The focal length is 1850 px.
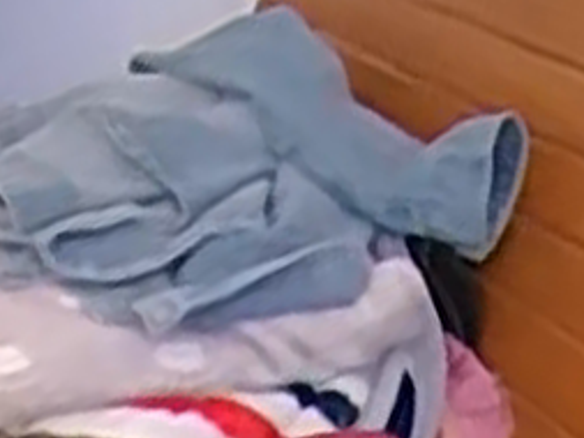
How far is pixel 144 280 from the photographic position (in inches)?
44.68

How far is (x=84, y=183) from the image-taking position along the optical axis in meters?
1.21

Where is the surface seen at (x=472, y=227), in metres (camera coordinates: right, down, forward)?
(0.116, 0.005, 1.189)

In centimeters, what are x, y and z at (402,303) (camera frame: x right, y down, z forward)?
(6.8, 5.2, 113.1)

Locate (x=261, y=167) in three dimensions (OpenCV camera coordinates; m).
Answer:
(-0.020, -0.034, 1.215)

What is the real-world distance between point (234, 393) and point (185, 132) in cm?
22.2

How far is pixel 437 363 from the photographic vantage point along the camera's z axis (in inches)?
45.69

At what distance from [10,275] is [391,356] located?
247 millimetres

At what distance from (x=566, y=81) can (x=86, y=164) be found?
324 mm

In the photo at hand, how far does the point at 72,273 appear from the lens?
1171 mm

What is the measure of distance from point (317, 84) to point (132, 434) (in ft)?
1.05

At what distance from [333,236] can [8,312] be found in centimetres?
20.5

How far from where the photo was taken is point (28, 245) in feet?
3.88

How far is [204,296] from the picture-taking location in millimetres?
1081

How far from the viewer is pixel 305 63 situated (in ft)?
4.24

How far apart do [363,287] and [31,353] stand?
0.668 feet

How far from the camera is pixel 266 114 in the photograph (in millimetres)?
1244

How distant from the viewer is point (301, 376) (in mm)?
1110
